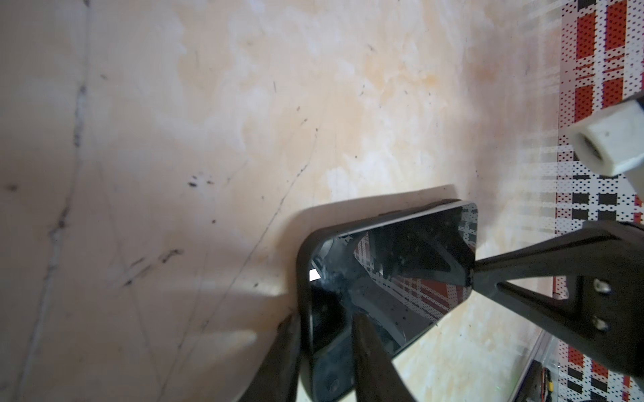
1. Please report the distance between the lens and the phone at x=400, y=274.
Estimated at 11.8 centimeters.
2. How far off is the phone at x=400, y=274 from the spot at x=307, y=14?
Looks like 12.1 centimeters.
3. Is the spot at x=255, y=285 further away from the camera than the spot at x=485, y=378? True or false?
false
